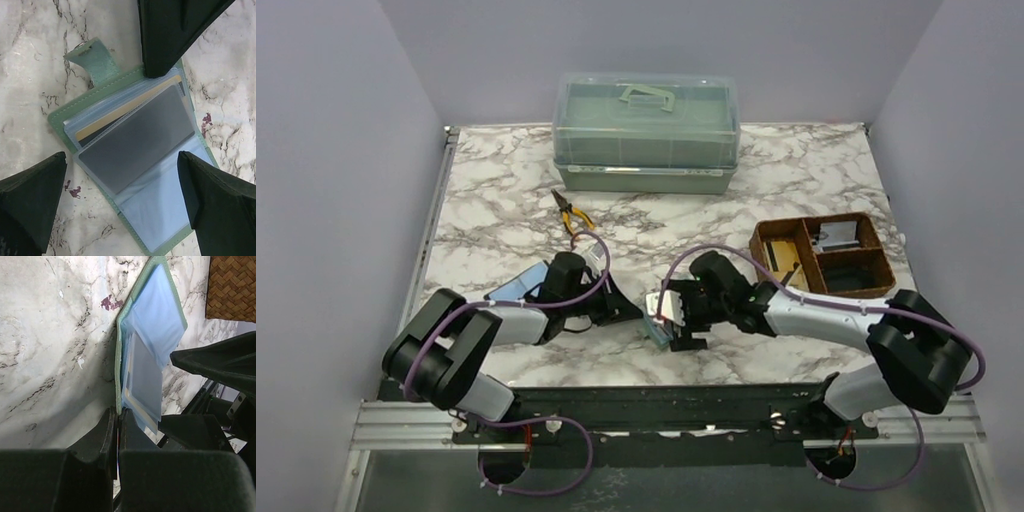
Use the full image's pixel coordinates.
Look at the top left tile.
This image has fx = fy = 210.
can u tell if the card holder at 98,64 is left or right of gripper left
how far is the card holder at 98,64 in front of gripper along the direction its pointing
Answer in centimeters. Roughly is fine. approx. 5cm
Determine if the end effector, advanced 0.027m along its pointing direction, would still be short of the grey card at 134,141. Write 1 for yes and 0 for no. 0
